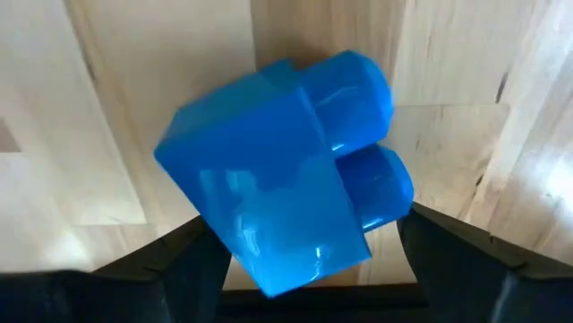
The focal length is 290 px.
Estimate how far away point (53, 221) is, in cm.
12.4
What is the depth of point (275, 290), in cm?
8.6
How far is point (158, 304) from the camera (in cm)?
5.6
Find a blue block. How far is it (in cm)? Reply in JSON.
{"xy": [286, 170], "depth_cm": 7.1}
